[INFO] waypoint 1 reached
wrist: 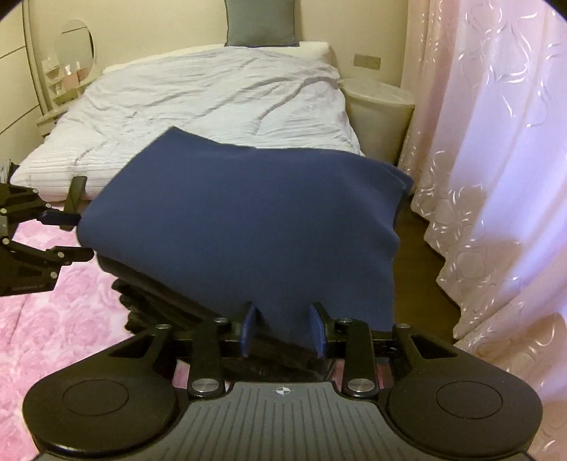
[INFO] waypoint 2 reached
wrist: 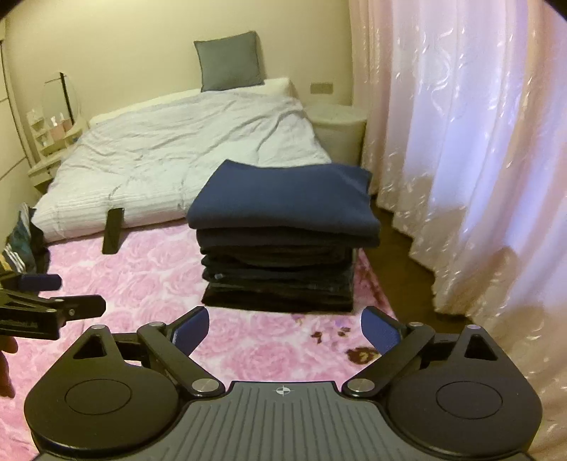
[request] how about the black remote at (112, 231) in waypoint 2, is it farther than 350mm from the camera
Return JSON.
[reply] {"result": true}
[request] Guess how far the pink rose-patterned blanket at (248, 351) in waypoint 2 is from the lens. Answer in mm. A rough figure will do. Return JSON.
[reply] {"result_mm": 487}
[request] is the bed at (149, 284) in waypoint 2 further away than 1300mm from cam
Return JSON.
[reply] {"result": false}
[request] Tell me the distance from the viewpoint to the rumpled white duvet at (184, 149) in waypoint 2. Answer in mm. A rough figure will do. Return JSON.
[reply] {"result_mm": 1034}
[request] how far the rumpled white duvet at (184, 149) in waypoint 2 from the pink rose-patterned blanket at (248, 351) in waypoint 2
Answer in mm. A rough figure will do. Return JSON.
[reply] {"result_mm": 896}
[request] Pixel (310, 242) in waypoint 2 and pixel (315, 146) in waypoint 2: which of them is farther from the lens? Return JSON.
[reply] {"result": "pixel (315, 146) in waypoint 2"}
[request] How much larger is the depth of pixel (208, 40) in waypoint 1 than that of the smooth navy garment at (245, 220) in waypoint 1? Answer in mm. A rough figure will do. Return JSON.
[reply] {"result_mm": 902}
